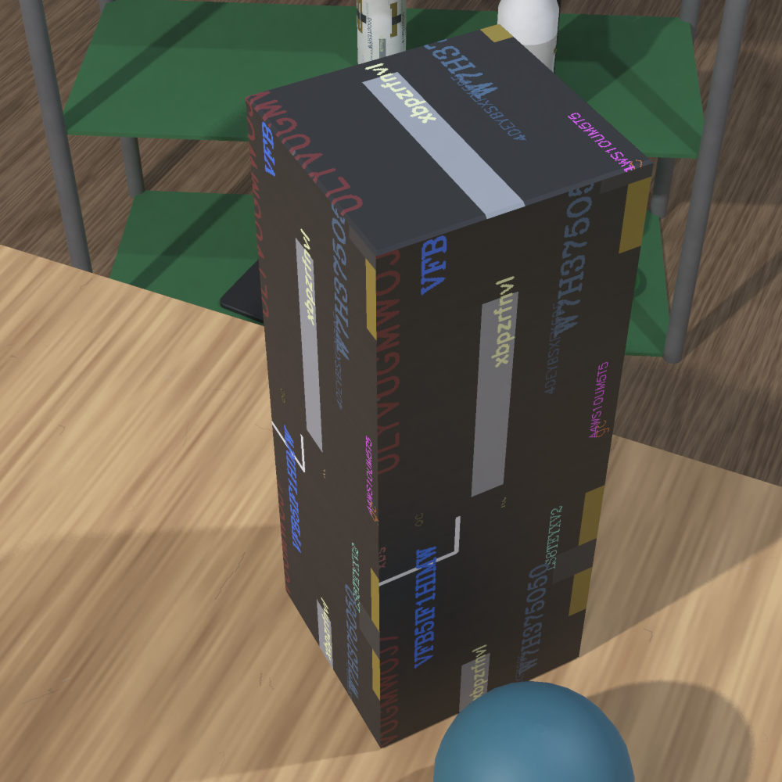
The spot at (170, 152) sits 2006 mm from the camera.
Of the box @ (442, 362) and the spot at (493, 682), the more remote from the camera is the spot at (493, 682).
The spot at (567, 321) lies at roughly 366 mm from the camera.
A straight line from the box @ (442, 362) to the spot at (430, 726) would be 158 mm long.
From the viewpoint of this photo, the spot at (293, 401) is 415 mm away.
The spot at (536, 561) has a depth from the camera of 431 mm.
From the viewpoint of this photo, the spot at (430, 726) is 464 mm away.
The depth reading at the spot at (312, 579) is 463 mm.
